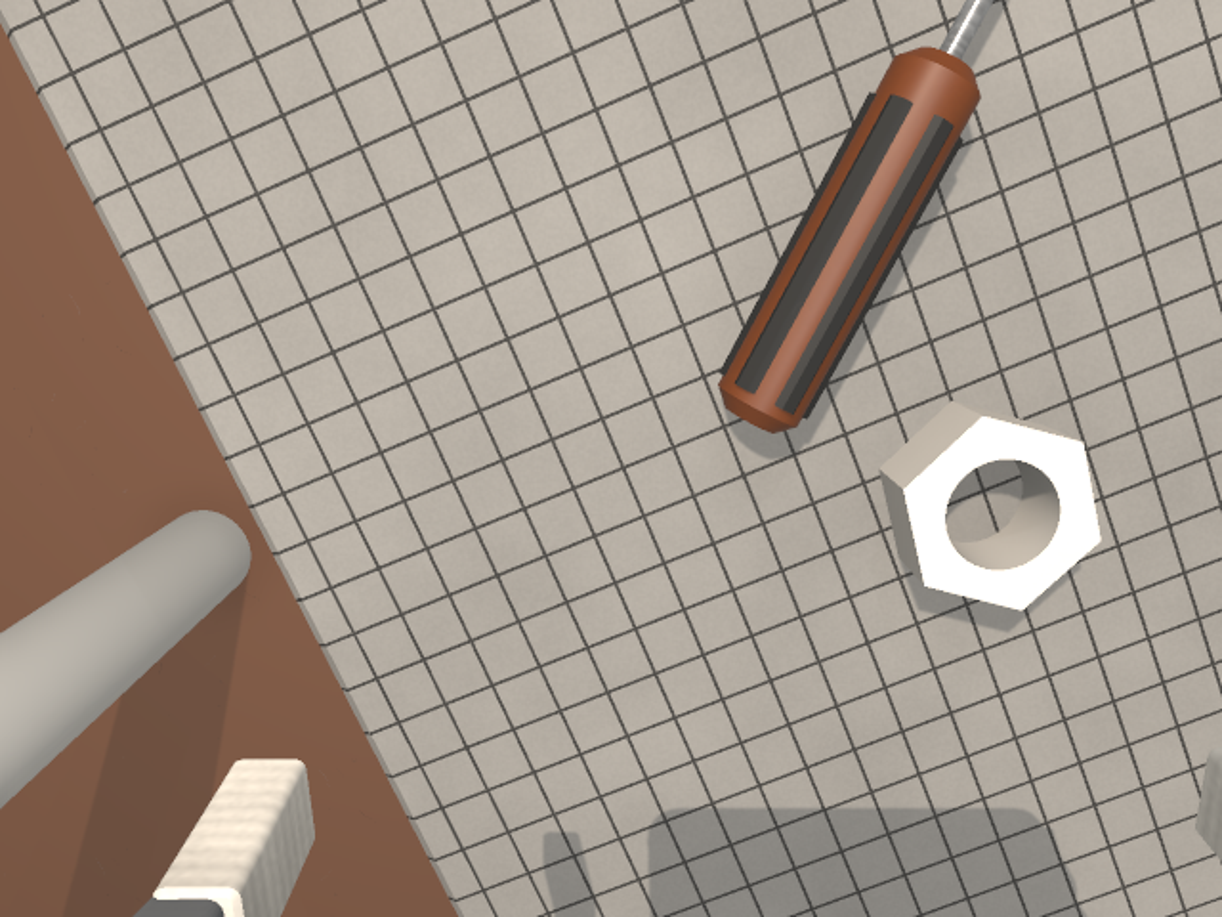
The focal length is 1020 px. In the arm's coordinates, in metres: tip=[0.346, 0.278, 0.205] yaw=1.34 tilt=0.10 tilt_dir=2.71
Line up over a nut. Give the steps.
Nut: at (1032, 532)
Spot straight below the gripper: (675, 496)
Offset right in the picture ~ 0.065 m
Offset up in the picture ~ -0.005 m
Picture right, in the arm's axes = (cos(yaw), sin(yaw)) = (cos(1.34), sin(1.34)) = (0.229, 0.973)
Picture up, in the arm's axes = (-sin(yaw), cos(yaw)) = (-0.973, 0.229)
Move = offset right * picture right + offset up * picture up = 0.065 * (0.229, 0.973) + (-0.005) * (-0.973, 0.229) = (0.020, 0.062) m
New position = tip + move = (0.346, 0.278) + (0.020, 0.062) = (0.366, 0.340) m
Length of the move = sqrt(0.020**2 + 0.062**2) = 0.065 m
Lined up before moving (within 0.02 m)? 0.065 >= 0.02, so no
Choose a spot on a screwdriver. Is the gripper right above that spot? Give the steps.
Screwdriver: at (854, 232)
Spot straight below the gripper: (675, 496)
Offset right in the picture ~ 0.030 m
Offset up in the picture ~ 0.049 m
Picture right, in the arm's axes = (cos(yaw), sin(yaw)) = (cos(1.34), sin(1.34)) = (0.229, 0.973)
Picture up, in the arm's axes = (-sin(yaw), cos(yaw)) = (-0.973, 0.229)
Move = offset right * picture right + offset up * picture up = 0.030 * (0.229, 0.973) + 0.049 * (-0.973, 0.229) = (-0.041, 0.040) m
New position = tip + move = (0.346, 0.278) + (-0.041, 0.040) = (0.305, 0.318) m
Length of the move = sqrt((-0.041)**2 + 0.040**2) = 0.057 m
Lined up (within 0.02 m)? 0.057 >= 0.02, so no
